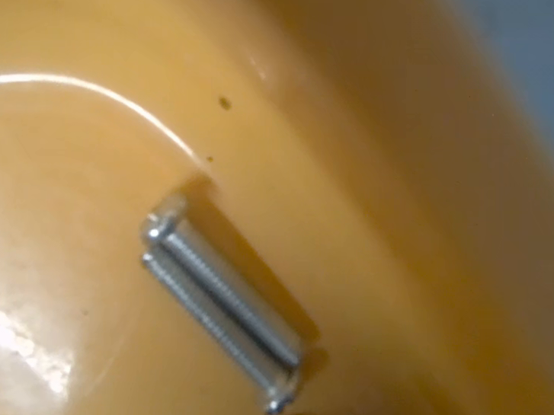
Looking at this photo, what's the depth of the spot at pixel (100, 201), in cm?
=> around 8.0 cm
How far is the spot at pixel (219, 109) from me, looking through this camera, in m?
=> around 0.080 m
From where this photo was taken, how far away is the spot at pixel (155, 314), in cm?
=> around 8.5 cm
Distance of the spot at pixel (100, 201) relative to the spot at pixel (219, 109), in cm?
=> around 2.3 cm
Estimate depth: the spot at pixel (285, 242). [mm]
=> around 85 mm
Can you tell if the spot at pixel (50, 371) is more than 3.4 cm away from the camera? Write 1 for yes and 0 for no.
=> 1
